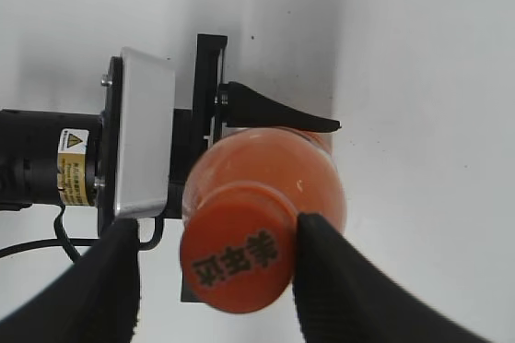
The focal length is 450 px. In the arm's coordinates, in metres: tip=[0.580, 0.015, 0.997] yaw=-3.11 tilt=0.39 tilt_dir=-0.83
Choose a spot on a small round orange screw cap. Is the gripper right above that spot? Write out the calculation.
Small round orange screw cap: pixel (238, 260)
Spot straight below the gripper: (218, 253)
Offset right in the image ≈ 0.007 m
Offset up in the image ≈ 0.003 m
Image right, in the arm's axes = (cos(yaw), sin(yaw)) = (cos(-3.11), sin(-3.11)) = (-1.000, -0.032)
Image up, in the arm's axes = (-sin(yaw), cos(yaw)) = (0.032, -1.000)
Move = offset right * image right + offset up * image up = 0.007 * (-1.000, -0.032) + 0.003 * (0.032, -1.000) = (-0.007, -0.003) m
Target = tip + move = (0.580, 0.015) + (-0.007, -0.003) = (0.573, 0.012) m
Length of the move = sqrt((-0.007)^2 + (-0.003)^2) = 0.008 m
Lined up (within 0.02 m)? 0.008 < 0.02, so yes
